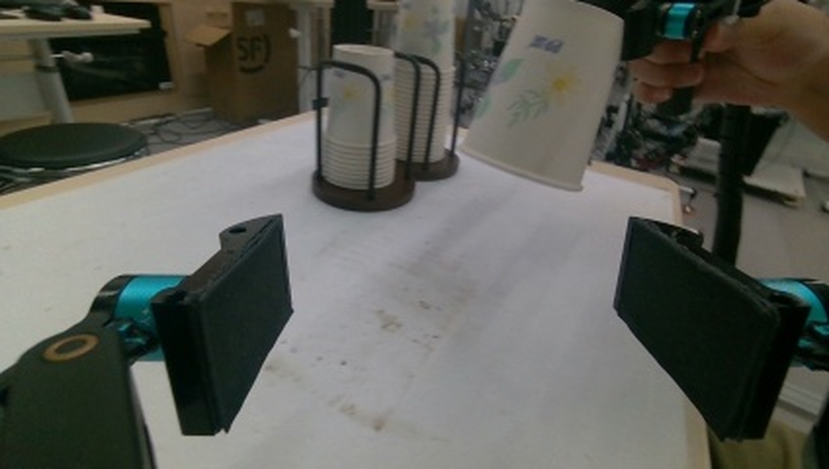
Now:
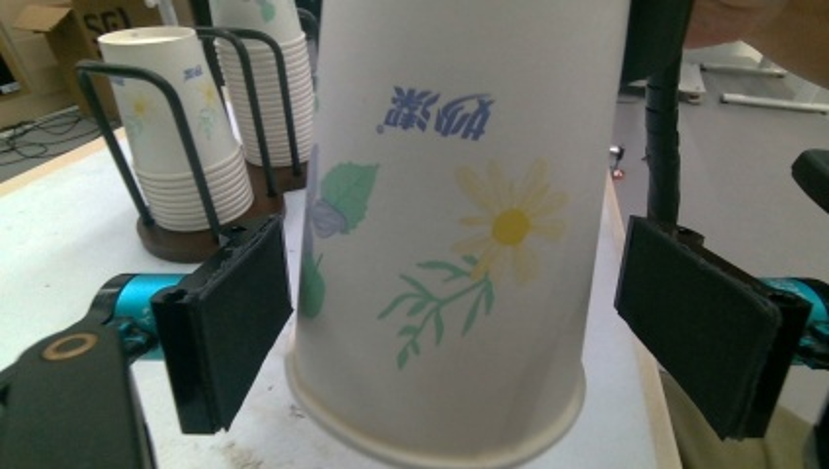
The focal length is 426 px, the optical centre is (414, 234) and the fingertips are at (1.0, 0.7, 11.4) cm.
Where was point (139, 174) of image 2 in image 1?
[329, 141]
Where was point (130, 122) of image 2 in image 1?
[336, 103]
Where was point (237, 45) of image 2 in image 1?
[416, 66]
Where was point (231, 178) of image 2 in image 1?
[389, 156]
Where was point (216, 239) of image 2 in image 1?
[370, 197]
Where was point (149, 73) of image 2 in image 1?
[369, 71]
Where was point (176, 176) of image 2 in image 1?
[358, 146]
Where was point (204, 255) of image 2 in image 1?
[361, 205]
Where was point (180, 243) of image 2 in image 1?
[343, 194]
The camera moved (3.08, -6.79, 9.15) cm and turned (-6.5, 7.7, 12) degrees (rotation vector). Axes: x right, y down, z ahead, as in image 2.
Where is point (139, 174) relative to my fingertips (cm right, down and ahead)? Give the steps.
Same point in image 1: (329, 141)
Lens distortion: small
Without the rotation = (329, 141) rotated by (6.5, -7.7, -12) degrees = (240, 112)
Disparity in x = 240 - 139 = 101 px
Pixels from centre = 240 - 414 = -174 px
Depth = (focal length · move right - pixels from centre · move ahead) / disparity = (426 · 3.08 - (-174) · 9.15) / 101 = (1312.08 - (-1592.1)) / 101 = 2904.18 / 101 = 28.8 cm
Right of the camera ≈ -18.8 cm
Down from the camera ≈ -4.1 cm
From the fingertips = (right, down, depth) - fingertips = (-18.8, -4.1, 28.8) - (1.0, 0.7, 11.4) = (-19.8, -4.8, 17.4) cm
Would the fingertips close on that exact spot? no
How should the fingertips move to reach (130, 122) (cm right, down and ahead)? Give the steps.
Same point in image 1: (336, 103)
Lens distortion: small
Without the rotation = (336, 103) rotated by (6.5, -7.7, -12) degrees = (237, 69)
Disparity in x = 237 - 130 = 107 px
Pixels from centre = 237 - 414 = -177 px
Depth = (focal length · move right - pixels from centre · move ahead) / disparity = (426 · 3.08 - (-177) · 9.15) / 107 = (1312.08 - (-1619.55)) / 107 = 2931.63 / 107 = 27.4 cm
Right of the camera ≈ -18.5 cm
Down from the camera ≈ -7.3 cm
From the fingertips = (right, down, depth) - fingertips = (-18.5, -7.3, 27.4) - (1.0, 0.7, 11.4) = (-19.5, -8.0, 16.0) cm
Would the fingertips close on that exact spot? no
